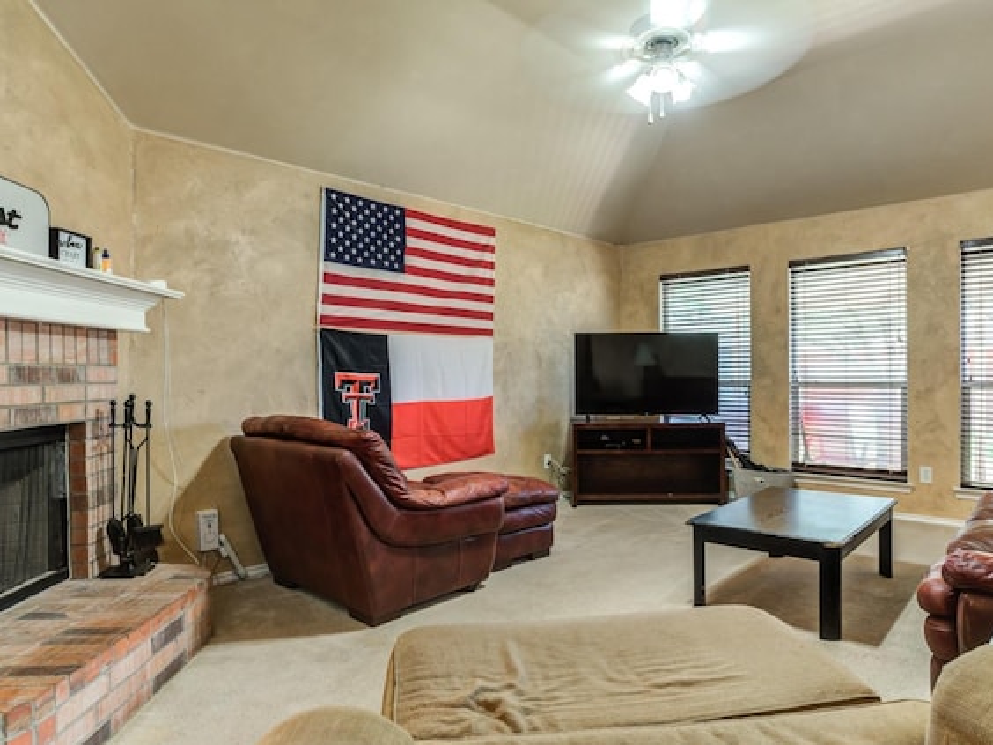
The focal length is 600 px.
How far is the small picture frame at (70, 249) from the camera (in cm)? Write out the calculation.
Opposite edges: (48, 241), (92, 253)
True size ≈ 18.9 cm
Size in pixels = √((92 − 48)² + (253 − 241)²) = 46 px
Depth = focal length × true size ÷ size in pixels = 600 × 18.9 ÷ 46 = 246.5 cm
